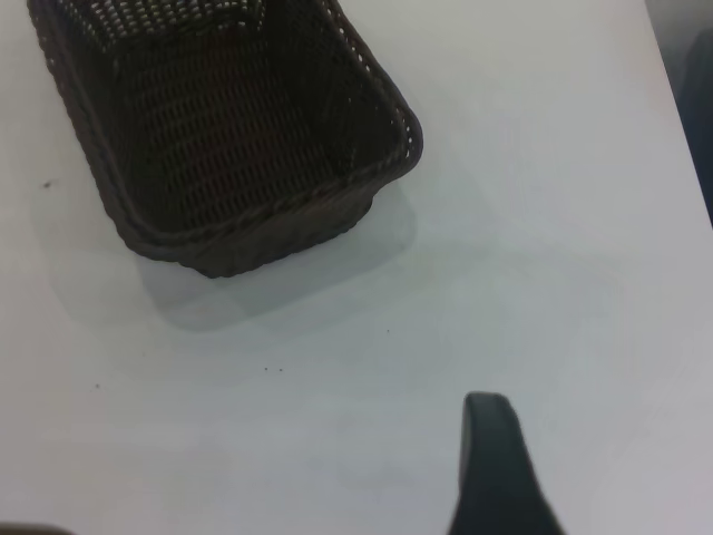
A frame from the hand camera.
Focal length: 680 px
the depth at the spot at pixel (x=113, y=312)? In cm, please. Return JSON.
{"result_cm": 46.7}

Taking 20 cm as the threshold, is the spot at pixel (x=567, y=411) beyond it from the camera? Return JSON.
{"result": true}

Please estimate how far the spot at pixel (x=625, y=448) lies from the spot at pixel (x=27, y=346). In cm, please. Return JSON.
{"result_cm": 39.5}

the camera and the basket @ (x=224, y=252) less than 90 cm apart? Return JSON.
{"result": true}

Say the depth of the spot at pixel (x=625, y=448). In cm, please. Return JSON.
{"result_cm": 44.0}

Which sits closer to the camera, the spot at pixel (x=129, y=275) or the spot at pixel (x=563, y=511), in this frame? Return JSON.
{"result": "spot at pixel (x=563, y=511)"}

